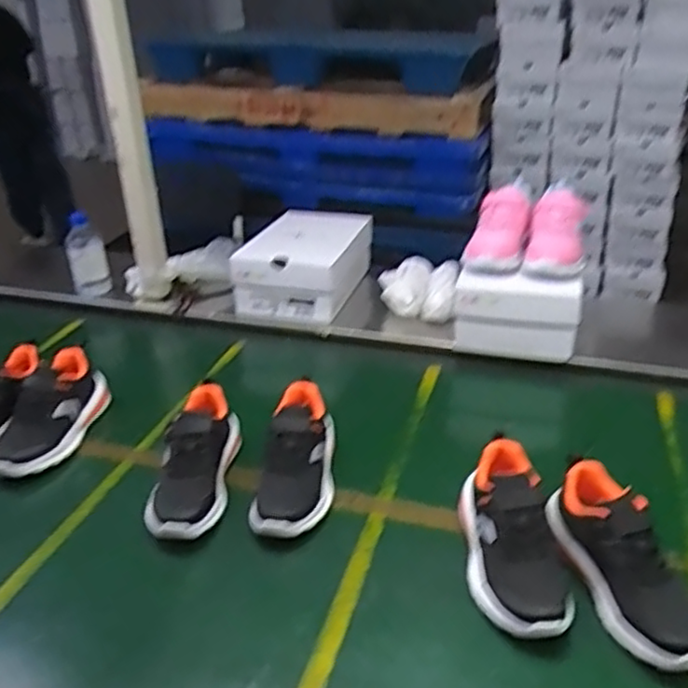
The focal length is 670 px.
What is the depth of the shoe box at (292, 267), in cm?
135.2
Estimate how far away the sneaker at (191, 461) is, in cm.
84.8
